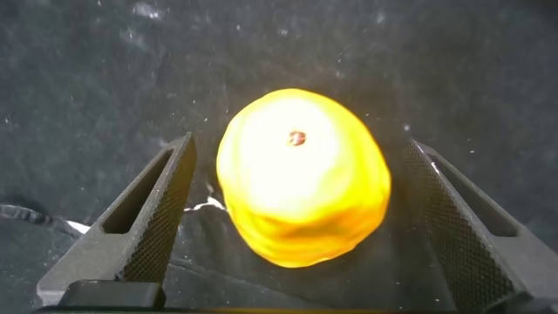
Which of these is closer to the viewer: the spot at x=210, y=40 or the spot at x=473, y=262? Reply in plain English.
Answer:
Between the spot at x=210, y=40 and the spot at x=473, y=262, the one closer to the camera is the spot at x=473, y=262.
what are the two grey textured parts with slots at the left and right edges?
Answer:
They're the gripper's fingers.
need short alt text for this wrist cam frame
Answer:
Yellow fruit-like object between gripper fingers
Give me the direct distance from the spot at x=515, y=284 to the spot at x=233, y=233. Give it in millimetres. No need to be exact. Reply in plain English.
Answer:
The distance separating the spot at x=515, y=284 and the spot at x=233, y=233 is roughly 111 mm.
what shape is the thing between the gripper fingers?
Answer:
Roughly round, slightly lumpy
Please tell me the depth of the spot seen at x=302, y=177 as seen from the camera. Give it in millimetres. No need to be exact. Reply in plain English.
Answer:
Relative to the camera, the spot seen at x=302, y=177 sits at a depth of 71 mm.
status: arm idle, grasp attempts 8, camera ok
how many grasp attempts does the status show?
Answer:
It shows 8 grasp attempts.
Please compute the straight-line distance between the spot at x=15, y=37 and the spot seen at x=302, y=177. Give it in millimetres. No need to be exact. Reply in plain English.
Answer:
In the real scene, the spot at x=15, y=37 and the spot seen at x=302, y=177 are separated by 167 mm, point to point.
